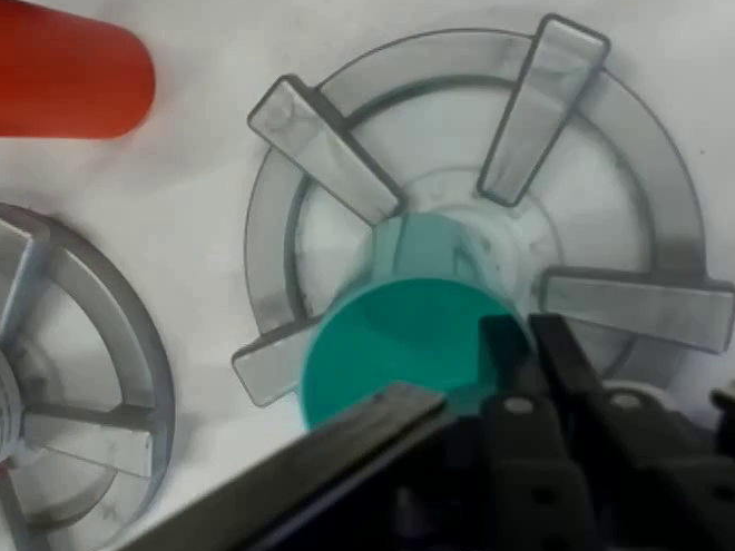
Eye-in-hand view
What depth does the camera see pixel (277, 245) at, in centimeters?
Estimated at 25 centimeters.

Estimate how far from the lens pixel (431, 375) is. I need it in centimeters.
The camera is 21 centimeters from pixel (431, 375).

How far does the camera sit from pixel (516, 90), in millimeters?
It's about 209 millimeters away.

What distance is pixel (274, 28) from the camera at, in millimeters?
That's 244 millimeters.

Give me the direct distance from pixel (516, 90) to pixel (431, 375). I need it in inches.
About 3 inches apart.

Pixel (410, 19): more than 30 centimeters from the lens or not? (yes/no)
No

